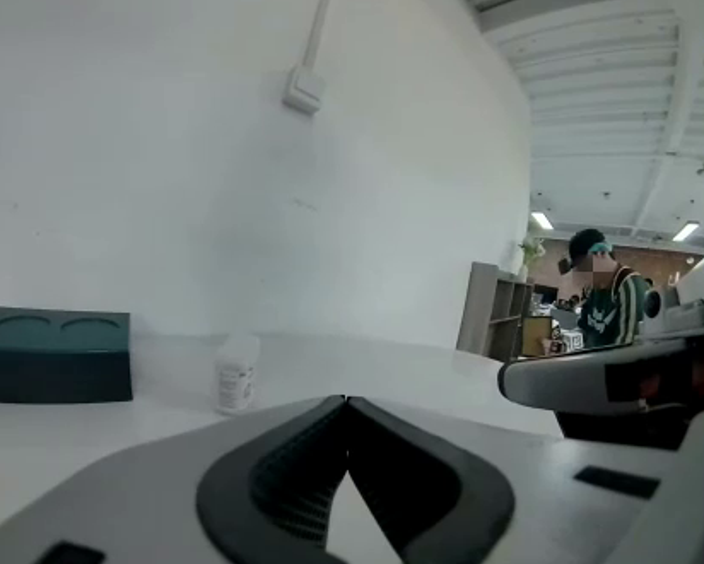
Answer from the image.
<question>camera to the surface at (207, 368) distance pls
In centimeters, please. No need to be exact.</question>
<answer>37 cm</answer>
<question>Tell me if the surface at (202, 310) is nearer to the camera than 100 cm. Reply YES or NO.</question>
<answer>YES</answer>
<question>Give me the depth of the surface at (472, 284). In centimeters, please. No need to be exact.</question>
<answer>117 cm</answer>
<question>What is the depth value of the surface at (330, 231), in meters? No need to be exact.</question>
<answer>0.64 m</answer>
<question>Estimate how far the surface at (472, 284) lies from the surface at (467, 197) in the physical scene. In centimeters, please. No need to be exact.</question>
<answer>41 cm</answer>
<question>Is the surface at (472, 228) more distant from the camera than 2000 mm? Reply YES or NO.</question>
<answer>NO</answer>
